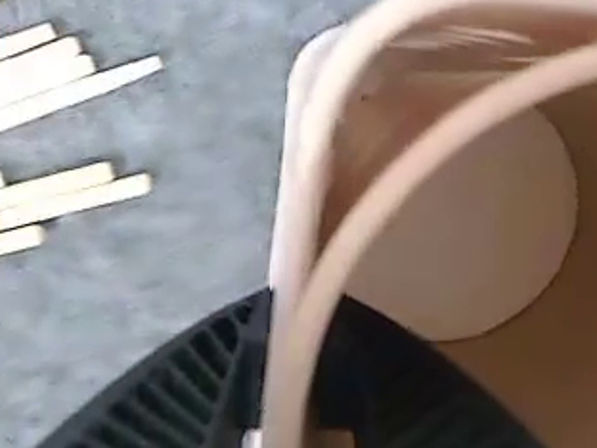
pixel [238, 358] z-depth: 12 cm
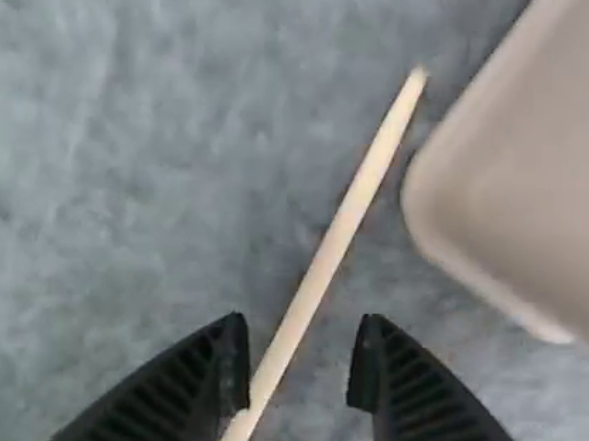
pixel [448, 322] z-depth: 17 cm
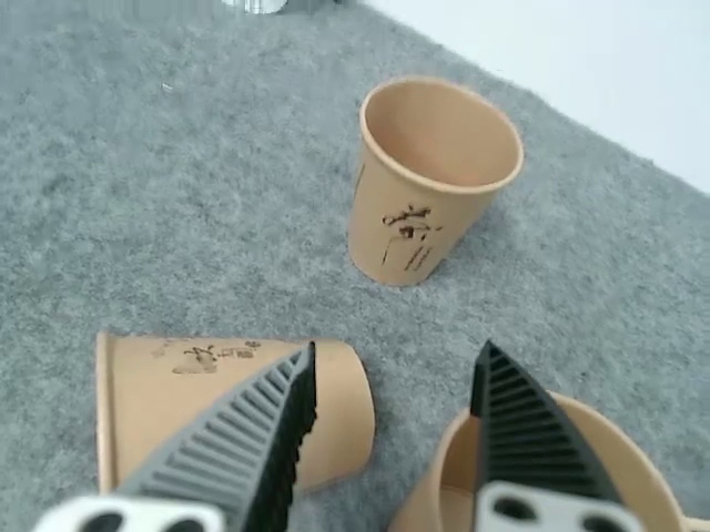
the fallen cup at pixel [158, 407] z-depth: 16 cm
